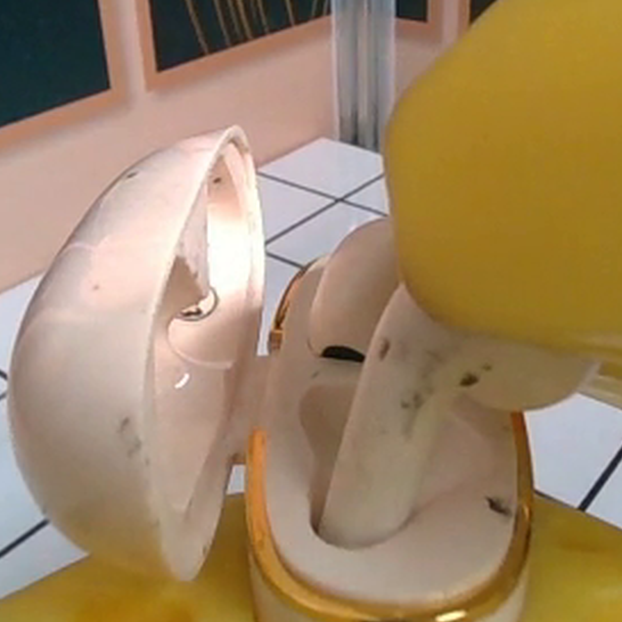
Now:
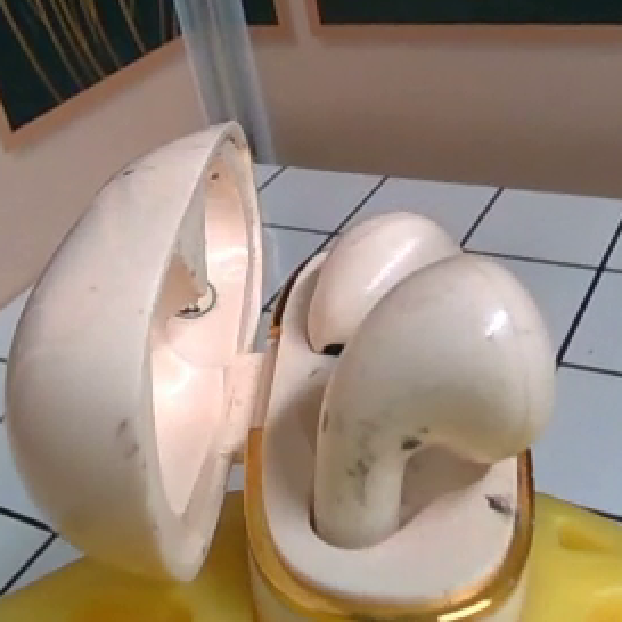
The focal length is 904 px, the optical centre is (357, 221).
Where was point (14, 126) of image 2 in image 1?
[160, 67]
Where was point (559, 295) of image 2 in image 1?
out of view
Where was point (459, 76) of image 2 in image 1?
hidden
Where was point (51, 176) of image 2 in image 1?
[183, 123]
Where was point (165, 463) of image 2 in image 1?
on the gripper
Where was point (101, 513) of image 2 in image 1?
on the gripper
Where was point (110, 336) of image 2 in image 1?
on the gripper
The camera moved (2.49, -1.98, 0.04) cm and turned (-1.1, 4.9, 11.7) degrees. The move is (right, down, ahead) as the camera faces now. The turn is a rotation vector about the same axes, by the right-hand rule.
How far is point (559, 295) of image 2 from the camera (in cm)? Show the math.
In image 1: out of view, so can't triangulate
Estimated depth ~ 57.0 cm
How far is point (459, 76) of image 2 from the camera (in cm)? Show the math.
In image 1: hidden, so can't triangulate
Estimated depth ~ 74.6 cm
